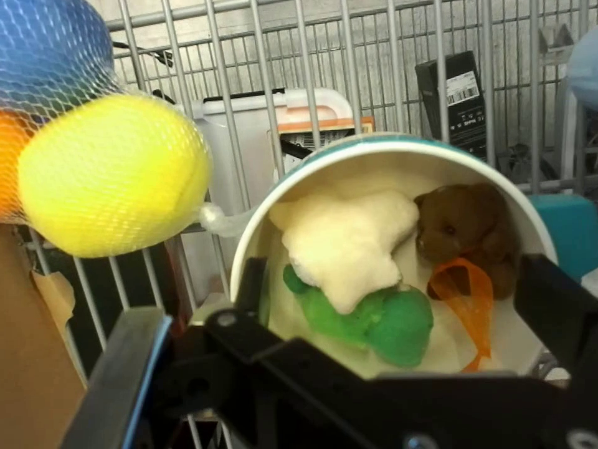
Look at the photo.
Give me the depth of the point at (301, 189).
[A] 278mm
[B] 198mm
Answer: [B] 198mm
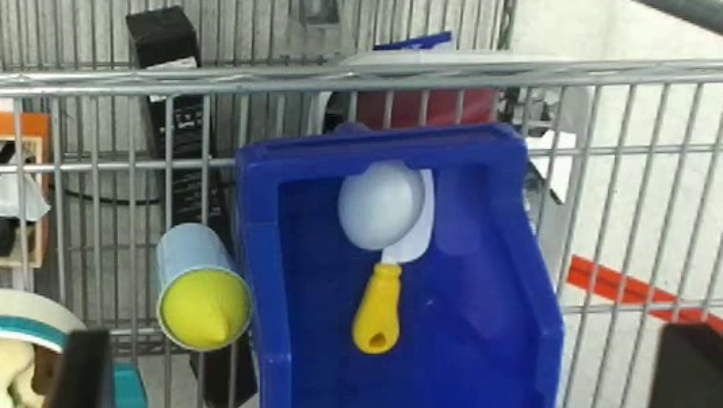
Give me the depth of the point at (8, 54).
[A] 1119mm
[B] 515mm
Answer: [A] 1119mm
